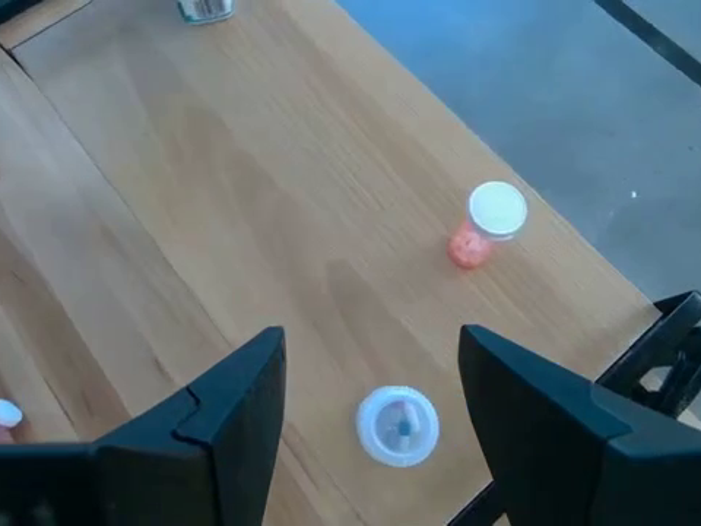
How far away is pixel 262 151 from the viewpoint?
0.29 metres

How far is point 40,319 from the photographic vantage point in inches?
16.06

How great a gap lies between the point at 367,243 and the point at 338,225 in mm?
20

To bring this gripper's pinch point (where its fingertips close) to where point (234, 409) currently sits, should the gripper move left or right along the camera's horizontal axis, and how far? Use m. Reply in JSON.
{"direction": "left", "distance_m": 0.023}

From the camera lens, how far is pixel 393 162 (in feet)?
0.96

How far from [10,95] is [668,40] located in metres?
1.80

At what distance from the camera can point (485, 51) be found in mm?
1494

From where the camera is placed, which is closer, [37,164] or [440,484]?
[440,484]

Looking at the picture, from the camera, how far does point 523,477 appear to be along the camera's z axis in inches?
3.15

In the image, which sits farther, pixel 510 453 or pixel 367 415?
pixel 367 415

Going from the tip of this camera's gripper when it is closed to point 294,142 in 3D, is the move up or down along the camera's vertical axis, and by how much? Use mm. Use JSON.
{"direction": "up", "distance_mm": 95}

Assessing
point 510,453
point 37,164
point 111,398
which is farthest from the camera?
point 37,164

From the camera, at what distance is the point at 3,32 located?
500 millimetres

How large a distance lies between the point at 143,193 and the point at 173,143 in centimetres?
3.8

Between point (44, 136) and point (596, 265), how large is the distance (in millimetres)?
504

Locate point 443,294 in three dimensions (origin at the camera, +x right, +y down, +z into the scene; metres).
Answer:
(0.052, 0.018, 0.270)

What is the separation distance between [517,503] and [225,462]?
2.05 inches

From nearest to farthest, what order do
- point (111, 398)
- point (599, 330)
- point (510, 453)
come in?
point (510, 453)
point (599, 330)
point (111, 398)

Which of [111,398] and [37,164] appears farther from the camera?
[37,164]

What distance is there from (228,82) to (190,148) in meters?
0.05

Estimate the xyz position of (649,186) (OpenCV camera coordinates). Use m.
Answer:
(0.849, -0.218, 1.362)

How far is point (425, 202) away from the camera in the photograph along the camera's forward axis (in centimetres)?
28.6

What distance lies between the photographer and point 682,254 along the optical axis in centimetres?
130.0

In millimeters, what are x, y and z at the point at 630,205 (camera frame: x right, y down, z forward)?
(784, -162, 1342)

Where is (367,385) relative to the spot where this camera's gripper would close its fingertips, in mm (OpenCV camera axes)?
(2, 47, 145)

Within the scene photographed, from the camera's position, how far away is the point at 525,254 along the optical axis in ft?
0.91

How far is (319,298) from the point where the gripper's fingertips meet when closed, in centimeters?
16.1
